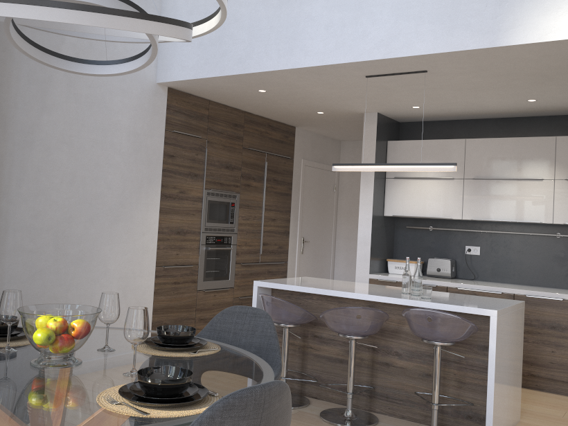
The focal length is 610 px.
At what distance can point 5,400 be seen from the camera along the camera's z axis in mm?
1690

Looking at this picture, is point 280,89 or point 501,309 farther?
point 280,89

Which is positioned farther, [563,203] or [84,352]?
[563,203]

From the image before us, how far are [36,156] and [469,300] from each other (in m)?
3.28

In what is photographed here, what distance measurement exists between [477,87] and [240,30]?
199 cm

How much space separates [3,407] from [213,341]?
1146mm

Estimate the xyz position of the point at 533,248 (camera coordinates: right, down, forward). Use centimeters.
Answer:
(240, 34, 597)

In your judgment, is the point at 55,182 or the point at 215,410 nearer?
the point at 215,410

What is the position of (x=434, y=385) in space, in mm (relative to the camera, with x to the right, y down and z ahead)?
(950, 1087, 3919)

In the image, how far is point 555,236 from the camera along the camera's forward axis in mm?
5864

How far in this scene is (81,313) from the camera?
2.26 meters

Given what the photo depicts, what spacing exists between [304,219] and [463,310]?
3.97 meters

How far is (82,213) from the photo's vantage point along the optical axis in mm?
4860

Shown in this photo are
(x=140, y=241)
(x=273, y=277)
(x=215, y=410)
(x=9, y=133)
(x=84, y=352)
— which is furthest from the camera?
(x=273, y=277)

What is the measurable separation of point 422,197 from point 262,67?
7.66ft

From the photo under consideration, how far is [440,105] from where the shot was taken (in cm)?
576

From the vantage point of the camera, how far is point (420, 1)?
4.16 meters

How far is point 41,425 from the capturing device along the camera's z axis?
59.4 inches

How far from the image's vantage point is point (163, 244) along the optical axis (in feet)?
18.5

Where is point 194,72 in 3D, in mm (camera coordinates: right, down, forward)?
(-764, -1208, 5234)

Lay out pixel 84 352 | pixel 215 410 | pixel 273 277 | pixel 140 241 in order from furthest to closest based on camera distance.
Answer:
pixel 273 277
pixel 140 241
pixel 84 352
pixel 215 410

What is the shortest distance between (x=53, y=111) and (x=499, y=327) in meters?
3.49

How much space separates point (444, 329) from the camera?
3765 millimetres
